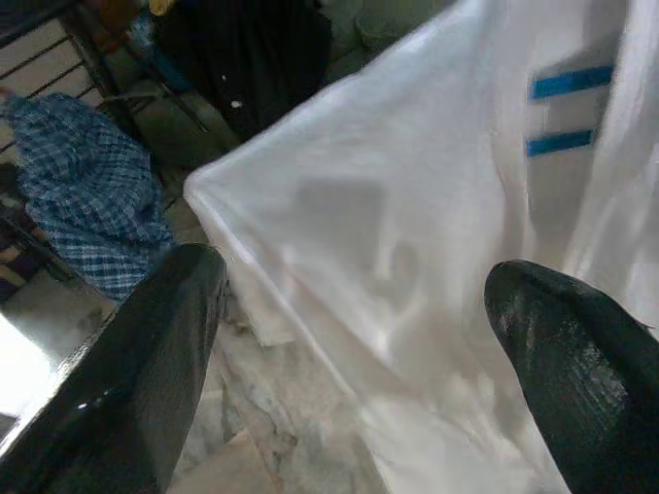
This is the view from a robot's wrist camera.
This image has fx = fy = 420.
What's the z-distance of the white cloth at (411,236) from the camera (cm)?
25.8 centimeters
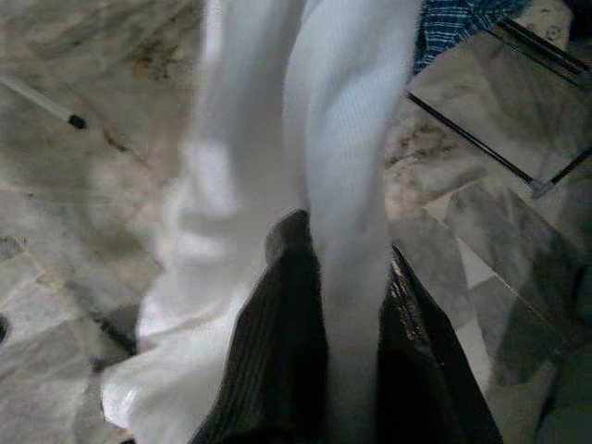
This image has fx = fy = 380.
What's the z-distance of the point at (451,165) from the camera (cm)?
105.7 centimeters
